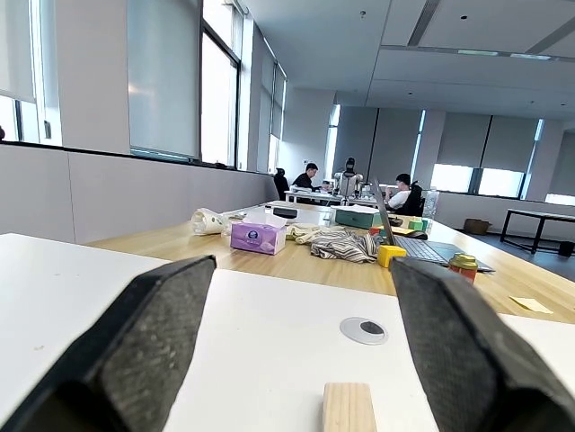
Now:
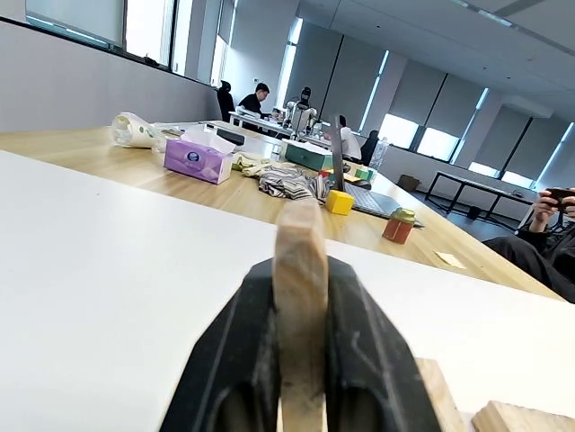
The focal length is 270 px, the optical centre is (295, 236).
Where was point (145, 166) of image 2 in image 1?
[216, 248]
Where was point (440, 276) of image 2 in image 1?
[518, 324]
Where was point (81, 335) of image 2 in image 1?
hidden
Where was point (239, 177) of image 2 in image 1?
[293, 246]
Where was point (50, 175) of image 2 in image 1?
[148, 264]
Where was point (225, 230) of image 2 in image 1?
[280, 294]
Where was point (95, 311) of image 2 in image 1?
hidden
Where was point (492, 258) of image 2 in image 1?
out of view
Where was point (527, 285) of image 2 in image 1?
out of view
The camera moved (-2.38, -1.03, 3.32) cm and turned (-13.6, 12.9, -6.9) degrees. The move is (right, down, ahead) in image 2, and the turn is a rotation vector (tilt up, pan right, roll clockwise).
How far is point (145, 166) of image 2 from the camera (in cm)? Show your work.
Same point in image 1: (216, 248)
Lens distortion: small
Corrected for the turn = (216, 248) rotated by (13.6, -12.9, 6.9) degrees = (144, 166)
Parallax in x = 144 − 145 = -1 px, too small to triangulate
Depth ≈ 54.6 cm
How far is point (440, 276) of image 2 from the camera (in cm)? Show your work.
Same point in image 1: (518, 324)
Lens distortion: small
Corrected for the turn = (518, 324) rotated by (13.6, -12.9, 6.9) degrees = (417, 268)
Parallax in x = 417 − 440 = -23 px
Pixels from centre = 417 − 295 = 122 px
Depth = (focal length × move right − pixels from centre × move ahead) ÷ parallax = (270 × (-2.38) − 122 × 3.32) ÷ (-23) = (-642.6 − 405.04) ÷ (-23) = -1047.64 ÷ (-23) = 45.5 cm
